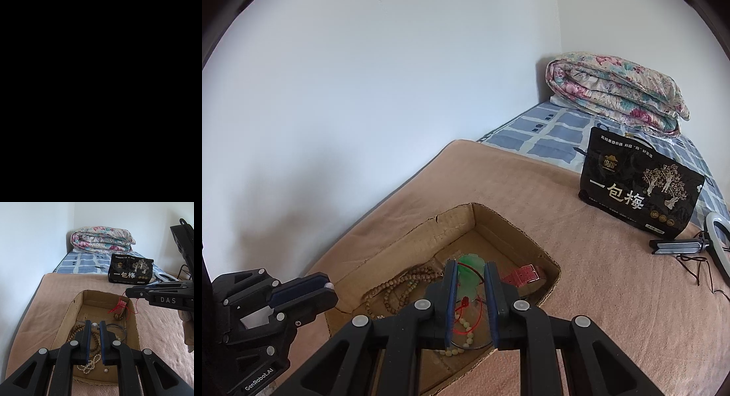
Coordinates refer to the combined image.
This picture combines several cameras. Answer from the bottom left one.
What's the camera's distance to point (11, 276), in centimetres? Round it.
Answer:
23 centimetres
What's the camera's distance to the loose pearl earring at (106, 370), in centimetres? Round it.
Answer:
19 centimetres
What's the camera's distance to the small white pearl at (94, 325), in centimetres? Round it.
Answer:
28 centimetres
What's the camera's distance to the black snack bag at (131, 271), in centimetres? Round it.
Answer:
48 centimetres
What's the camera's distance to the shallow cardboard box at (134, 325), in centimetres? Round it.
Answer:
24 centimetres
